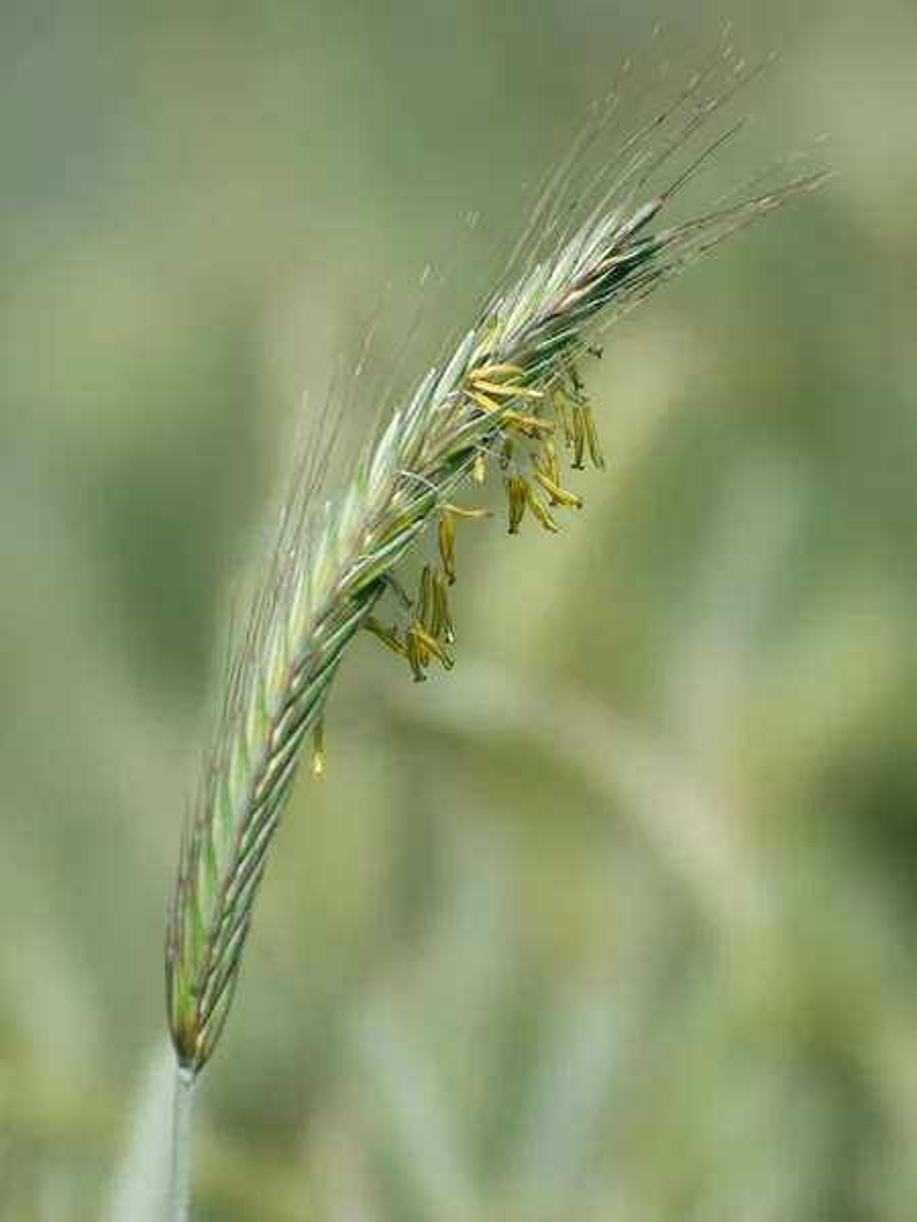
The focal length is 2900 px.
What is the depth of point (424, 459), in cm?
32.5
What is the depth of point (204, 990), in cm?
31.5
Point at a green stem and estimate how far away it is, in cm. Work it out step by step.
Pixel: (182, 1147)
Edges: (180, 1220), (182, 1066)
Size in pixels = sqrt((182 - 180)^2 + (1220 - 1066)^2) = 154 px
Real size ≈ 1.7 cm
Depth = focal length * real size / size in pixels = 2900 * 1.7 / 154 = 32.0 cm
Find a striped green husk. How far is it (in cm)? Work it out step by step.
Pixel: (380, 538)
Edges: (176, 1043), (689, 90)
Size in pixels = sqrt((689 - 176)^2 + (1043 - 90)^2) = 1082 px
Real size ≈ 12.1 cm
Depth = focal length * real size / size in pixels = 2900 * 12.1 / 1082 = 32.4 cm
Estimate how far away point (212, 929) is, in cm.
31.8
